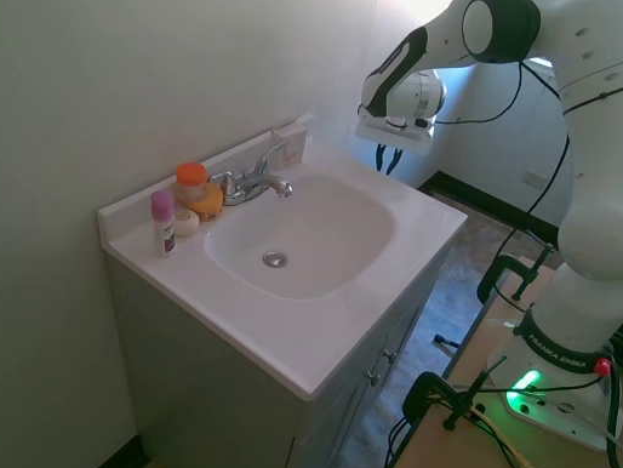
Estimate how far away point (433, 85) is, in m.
1.019
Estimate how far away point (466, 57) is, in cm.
84.4
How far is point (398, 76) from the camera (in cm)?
93.2
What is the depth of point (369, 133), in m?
1.235
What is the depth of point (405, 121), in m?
1.155
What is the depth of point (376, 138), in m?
1.236
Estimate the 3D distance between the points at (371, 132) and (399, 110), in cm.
20.0
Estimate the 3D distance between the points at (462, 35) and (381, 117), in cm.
26.4
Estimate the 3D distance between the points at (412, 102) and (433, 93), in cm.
4.7
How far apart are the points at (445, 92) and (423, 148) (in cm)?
18.8
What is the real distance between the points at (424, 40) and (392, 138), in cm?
37.7
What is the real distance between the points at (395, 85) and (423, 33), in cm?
11.9
